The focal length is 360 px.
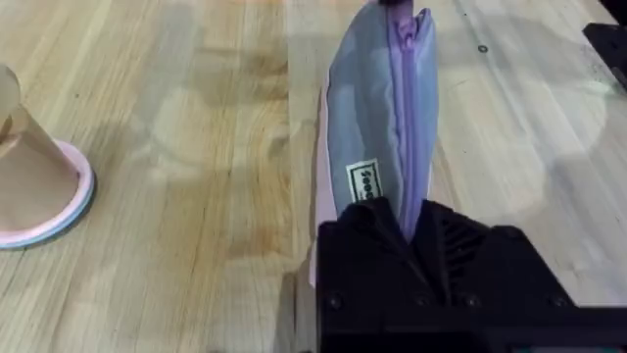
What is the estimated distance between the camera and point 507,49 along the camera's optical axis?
0.41m

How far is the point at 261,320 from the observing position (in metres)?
0.22

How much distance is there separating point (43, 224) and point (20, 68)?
0.569 feet

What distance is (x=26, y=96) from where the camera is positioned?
0.956 feet

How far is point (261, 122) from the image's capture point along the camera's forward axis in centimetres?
30.8

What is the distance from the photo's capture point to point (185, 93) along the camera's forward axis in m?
0.32

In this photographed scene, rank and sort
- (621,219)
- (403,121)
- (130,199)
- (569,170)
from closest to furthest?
(403,121), (130,199), (621,219), (569,170)

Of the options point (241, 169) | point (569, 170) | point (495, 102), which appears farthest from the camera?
point (495, 102)

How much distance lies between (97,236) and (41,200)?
3.9 cm

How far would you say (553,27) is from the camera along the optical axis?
1.491 ft

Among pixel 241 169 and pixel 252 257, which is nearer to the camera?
pixel 252 257

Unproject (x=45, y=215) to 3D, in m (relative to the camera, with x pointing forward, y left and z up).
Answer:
(0.219, 0.163, -0.022)

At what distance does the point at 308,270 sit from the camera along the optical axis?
24.2 cm

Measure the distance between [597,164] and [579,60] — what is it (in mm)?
165

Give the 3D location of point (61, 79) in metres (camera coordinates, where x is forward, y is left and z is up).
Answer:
(0.306, 0.214, 0.086)

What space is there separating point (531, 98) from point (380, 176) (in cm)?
26.7

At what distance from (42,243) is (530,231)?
0.35 meters

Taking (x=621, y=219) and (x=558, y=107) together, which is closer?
(x=621, y=219)

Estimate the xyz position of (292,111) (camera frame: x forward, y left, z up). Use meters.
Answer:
(0.319, 0.016, 0.061)

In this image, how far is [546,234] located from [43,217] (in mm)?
356

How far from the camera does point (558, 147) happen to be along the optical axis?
0.34m

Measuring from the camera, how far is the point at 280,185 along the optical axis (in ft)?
0.90

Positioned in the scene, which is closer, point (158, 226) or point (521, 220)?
point (158, 226)
